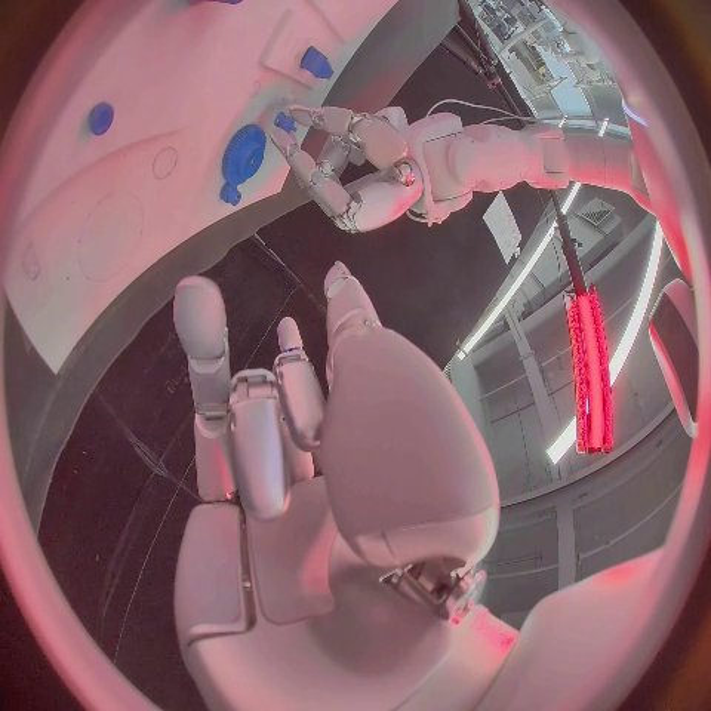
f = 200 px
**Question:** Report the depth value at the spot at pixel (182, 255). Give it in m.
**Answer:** Its depth is about 0.181 m.

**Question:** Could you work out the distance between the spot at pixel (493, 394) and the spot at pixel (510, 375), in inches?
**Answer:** About 13.5 in, straight-line.

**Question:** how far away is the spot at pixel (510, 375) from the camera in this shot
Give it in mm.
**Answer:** Its depth is about 2323 mm.

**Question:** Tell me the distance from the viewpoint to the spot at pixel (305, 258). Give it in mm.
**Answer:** Looks like 936 mm.

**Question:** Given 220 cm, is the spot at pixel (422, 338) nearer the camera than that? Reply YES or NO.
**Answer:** YES.

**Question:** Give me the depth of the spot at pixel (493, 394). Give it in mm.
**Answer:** Looks like 2511 mm.

